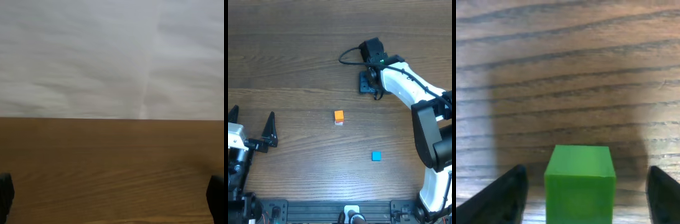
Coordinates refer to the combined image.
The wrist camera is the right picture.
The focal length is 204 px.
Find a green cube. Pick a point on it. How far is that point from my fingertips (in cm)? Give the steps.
Where the fingertips would meet: pixel (586, 176), depth ~ 9.9 cm
Green cube: pixel (579, 183), depth ~ 7.7 cm
Forward = object depth - fingertip depth = 7.7 - 9.9 = -2.2 cm
Right of the fingertips ~ -0.3 cm
Down from the fingertips ~ -0.4 cm
Straight-line distance = sqrt(forward**2 + right**2 + down**2) = sqrt((-2.2)**2 + (-0.3)**2 + (-0.4)**2) = 2.3 cm
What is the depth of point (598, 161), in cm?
8.6
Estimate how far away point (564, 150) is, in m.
0.094
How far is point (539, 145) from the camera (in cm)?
10.5
